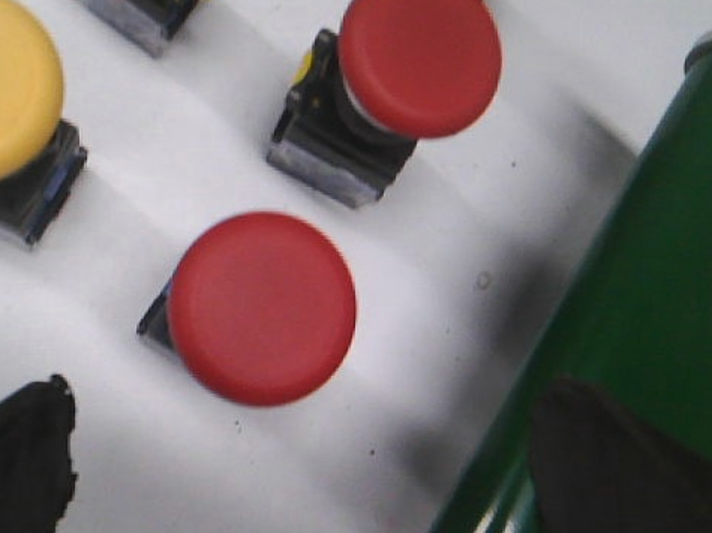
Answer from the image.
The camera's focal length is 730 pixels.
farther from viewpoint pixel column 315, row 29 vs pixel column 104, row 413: pixel column 315, row 29
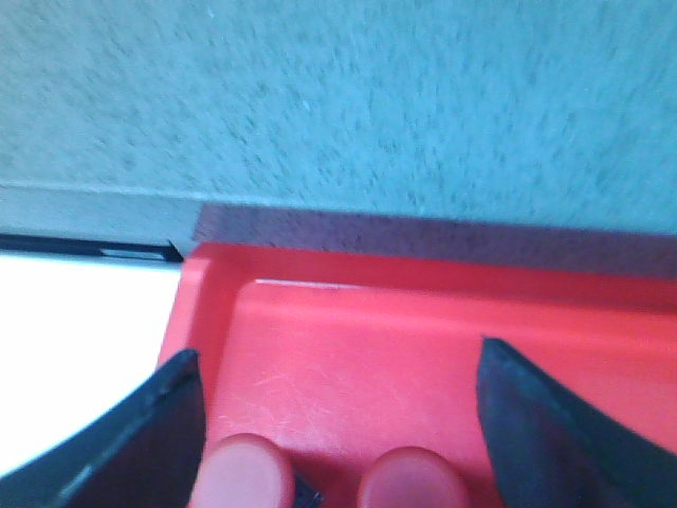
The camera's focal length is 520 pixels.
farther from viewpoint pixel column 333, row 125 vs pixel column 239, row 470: pixel column 333, row 125
